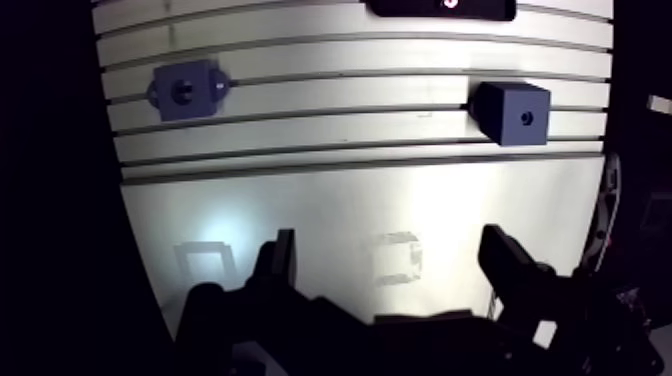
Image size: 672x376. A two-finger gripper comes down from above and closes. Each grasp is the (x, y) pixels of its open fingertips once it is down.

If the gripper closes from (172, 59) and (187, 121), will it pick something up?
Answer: Yes

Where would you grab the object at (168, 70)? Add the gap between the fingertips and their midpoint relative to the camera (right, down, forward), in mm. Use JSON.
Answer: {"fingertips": [[182, 57], [190, 121]], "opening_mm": 90, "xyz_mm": [-183, -139, 485]}

